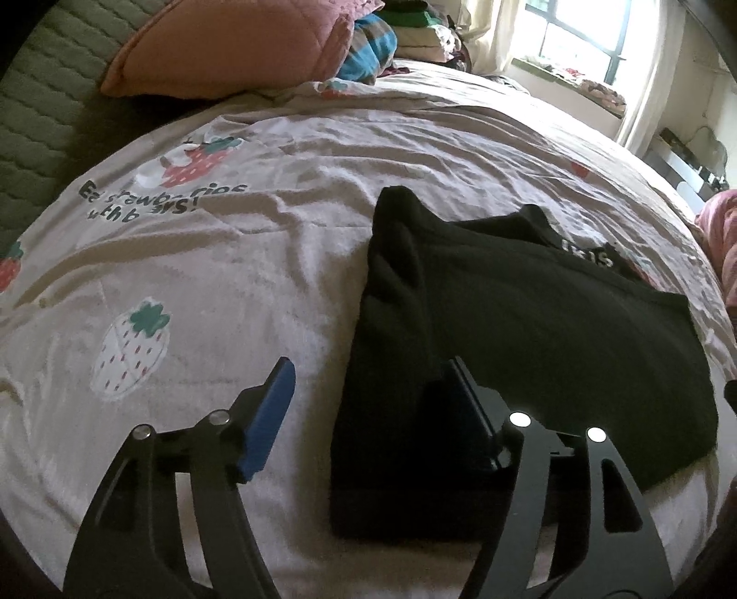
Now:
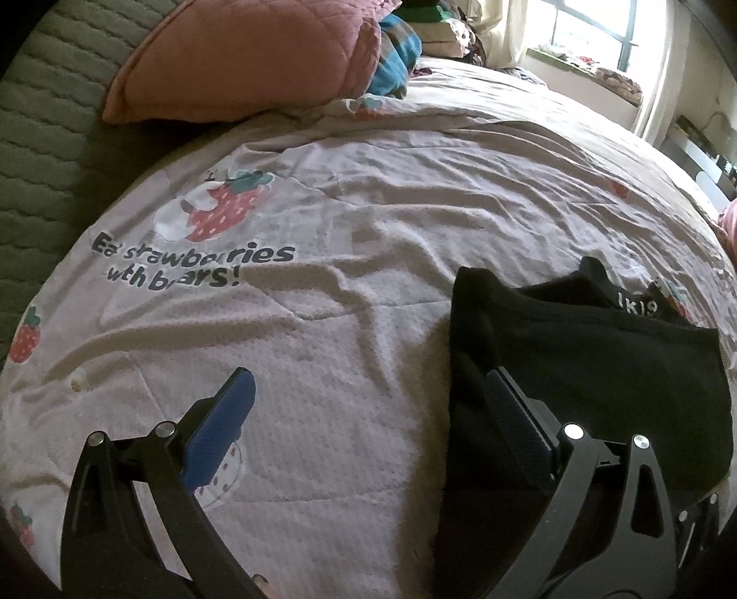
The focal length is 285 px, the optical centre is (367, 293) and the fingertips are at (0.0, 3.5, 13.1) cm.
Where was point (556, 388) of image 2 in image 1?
[487, 303]
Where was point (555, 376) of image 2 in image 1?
[485, 292]
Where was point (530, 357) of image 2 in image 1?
[457, 273]
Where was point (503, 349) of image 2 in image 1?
[426, 263]
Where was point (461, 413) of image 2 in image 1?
[372, 306]
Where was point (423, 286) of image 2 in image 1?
[355, 215]
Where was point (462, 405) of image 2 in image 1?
[373, 297]
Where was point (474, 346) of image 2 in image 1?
[393, 254]
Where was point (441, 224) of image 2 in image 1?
[381, 173]
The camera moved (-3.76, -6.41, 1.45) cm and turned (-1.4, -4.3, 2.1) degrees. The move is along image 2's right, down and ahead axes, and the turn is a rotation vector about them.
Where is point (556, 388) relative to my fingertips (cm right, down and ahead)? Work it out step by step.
Same point in image 1: (487, 303)
Lens distortion: too large to triangulate
Estimated depth ≈ 15.1 cm
Right of the camera ≈ 12.5 cm
Down from the camera ≈ 6.3 cm
Offset = (right, down, depth) − fingertips = (12.5, 6.3, 15.1) − (0.0, 3.5, 13.1) = (12.5, 2.8, 2.0) cm
Would the fingertips close on that exact spot? no
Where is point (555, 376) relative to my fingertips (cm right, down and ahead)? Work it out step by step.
Same point in image 1: (485, 292)
Lens distortion: too large to triangulate
Estimated depth ≈ 15.7 cm
Right of the camera ≈ 12.8 cm
Down from the camera ≈ 5.7 cm
Offset = (right, down, depth) − fingertips = (12.8, 5.7, 15.7) − (0.0, 3.5, 13.1) = (12.8, 2.2, 2.6) cm
Would the fingertips close on that exact spot? no
